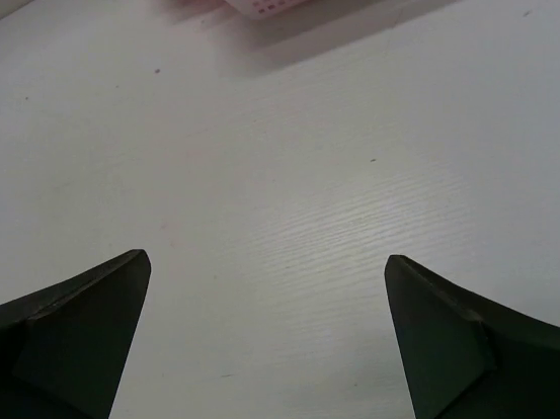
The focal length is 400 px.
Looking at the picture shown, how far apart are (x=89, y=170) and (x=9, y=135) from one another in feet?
0.562

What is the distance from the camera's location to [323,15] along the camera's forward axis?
0.386 meters

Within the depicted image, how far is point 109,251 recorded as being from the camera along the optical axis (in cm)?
39.8

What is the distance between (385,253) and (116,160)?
302 mm

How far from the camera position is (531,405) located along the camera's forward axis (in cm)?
6.4

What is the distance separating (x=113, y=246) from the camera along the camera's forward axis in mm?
397

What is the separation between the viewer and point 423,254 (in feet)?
0.944

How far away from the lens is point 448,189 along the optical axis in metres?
0.295

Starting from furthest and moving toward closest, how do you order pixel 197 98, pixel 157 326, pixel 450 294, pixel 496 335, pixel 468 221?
1. pixel 197 98
2. pixel 157 326
3. pixel 468 221
4. pixel 450 294
5. pixel 496 335

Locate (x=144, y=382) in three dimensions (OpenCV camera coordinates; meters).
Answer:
(-0.119, 0.151, 0.341)

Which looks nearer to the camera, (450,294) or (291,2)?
(450,294)

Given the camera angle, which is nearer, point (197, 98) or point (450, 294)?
point (450, 294)

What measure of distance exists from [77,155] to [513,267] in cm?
45.1

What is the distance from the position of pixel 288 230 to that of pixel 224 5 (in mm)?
272

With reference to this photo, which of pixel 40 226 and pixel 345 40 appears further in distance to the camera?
pixel 40 226

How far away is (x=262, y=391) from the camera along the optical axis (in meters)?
0.301

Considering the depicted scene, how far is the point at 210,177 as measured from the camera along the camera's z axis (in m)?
0.379

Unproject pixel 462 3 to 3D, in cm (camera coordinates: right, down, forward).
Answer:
(15.4, -17.4, 33.6)

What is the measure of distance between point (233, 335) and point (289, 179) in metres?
0.139

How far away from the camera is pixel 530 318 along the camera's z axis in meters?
0.085

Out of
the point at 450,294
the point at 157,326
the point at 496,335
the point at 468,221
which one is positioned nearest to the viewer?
the point at 496,335

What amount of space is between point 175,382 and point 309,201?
189mm

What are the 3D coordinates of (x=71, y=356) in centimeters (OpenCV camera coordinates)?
(-5.2, 3.7, 9.7)
